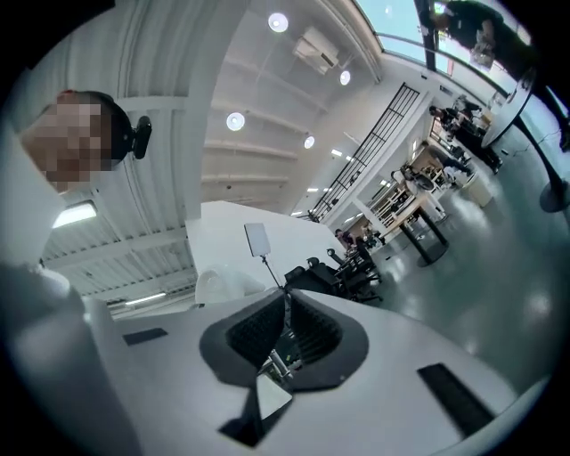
Q1. Which object has the greater depth, point (243,107) or point (371,127)? Answer in a sentence.
A1. From the camera's viewpoint, the farther of point (243,107) and point (371,127) is point (371,127).

Q2. What's the distance between point (247,166) and point (371,127)? Roughly is fine. Answer in a sentence.
A2. The distance of point (247,166) from point (371,127) is about 559 cm.

Q3. So how far away from us is point (375,270) in this picture? Roughly is fine. Answer in a sentence.
A3. The range from the camera to point (375,270) is 286 cm.

Q4. How far is point (401,218) from me, looking through this camera? Roughly is fine. Answer in a sentence.
A4. The camera is separated from point (401,218) by 150 cm.

Q5. Please give distance of point (228,161) from point (375,270). Roughly is fine. Answer in a sentence.
A5. Measured point to point, point (228,161) and point (375,270) are 619 cm apart.

Q6. For this image, is the camera closer to point (247,166) or not, when compared with point (335,168)?
A6. Yes.

Q7. Give me the depth of point (228,161). Roughly is fine. Answer in a sentence.
A7. Seen from the camera, point (228,161) lies at a depth of 491 cm.

